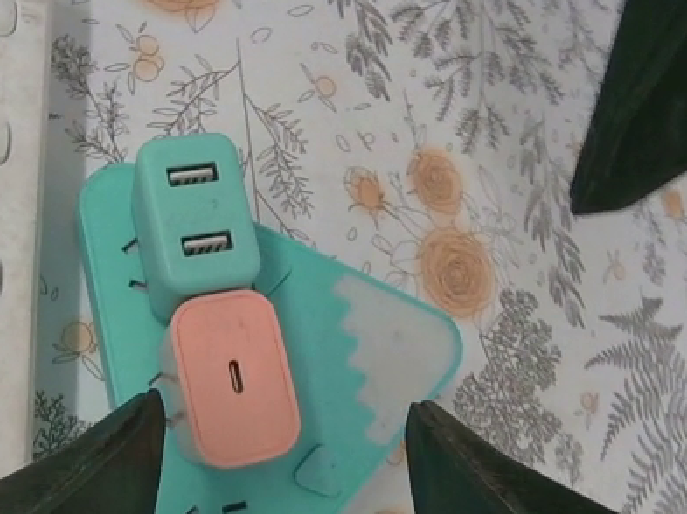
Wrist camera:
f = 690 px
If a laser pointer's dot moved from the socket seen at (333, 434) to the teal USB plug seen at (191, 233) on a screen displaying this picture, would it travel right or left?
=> Left.
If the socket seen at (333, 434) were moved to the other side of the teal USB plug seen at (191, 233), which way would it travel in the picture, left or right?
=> Left.
